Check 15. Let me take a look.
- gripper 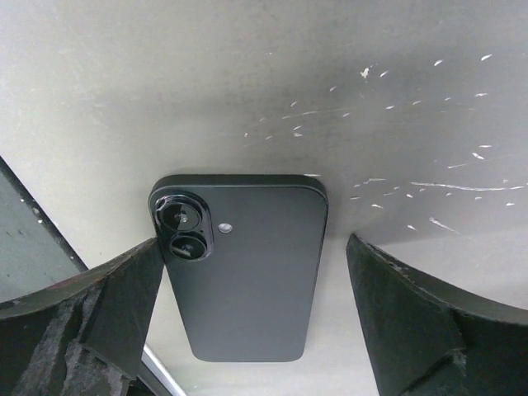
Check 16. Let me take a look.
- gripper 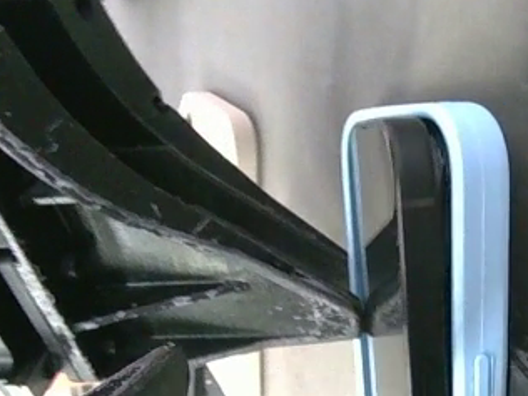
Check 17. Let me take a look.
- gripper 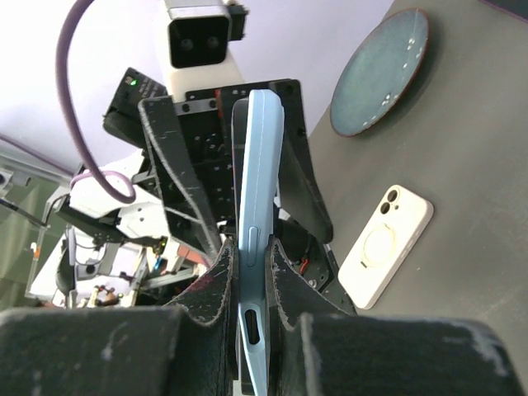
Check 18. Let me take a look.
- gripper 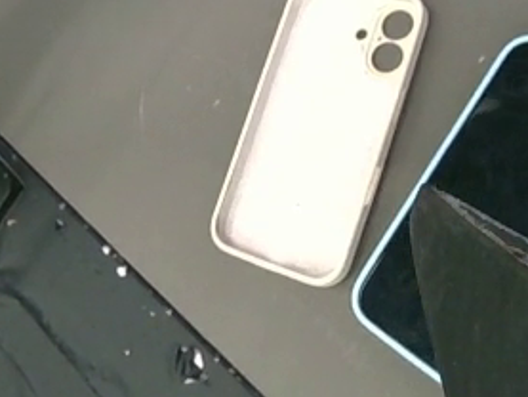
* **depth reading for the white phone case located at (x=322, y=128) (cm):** 38
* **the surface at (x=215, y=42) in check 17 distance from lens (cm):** 22
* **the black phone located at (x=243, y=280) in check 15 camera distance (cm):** 16
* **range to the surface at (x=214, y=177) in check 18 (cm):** 41
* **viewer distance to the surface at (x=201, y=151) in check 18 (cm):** 41
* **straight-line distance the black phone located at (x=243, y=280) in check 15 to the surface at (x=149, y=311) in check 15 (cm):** 5
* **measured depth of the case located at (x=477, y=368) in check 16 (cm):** 12
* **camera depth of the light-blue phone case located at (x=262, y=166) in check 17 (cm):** 12
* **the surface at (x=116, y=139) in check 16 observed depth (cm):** 19
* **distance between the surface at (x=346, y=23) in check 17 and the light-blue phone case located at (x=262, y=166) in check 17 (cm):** 64
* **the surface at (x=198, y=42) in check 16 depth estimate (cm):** 34
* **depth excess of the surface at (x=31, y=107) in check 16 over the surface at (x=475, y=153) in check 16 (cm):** 4
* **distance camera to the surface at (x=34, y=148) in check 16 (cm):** 15
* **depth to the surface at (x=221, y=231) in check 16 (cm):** 17
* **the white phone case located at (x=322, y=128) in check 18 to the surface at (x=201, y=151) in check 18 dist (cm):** 7
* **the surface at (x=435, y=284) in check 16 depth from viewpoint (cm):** 12
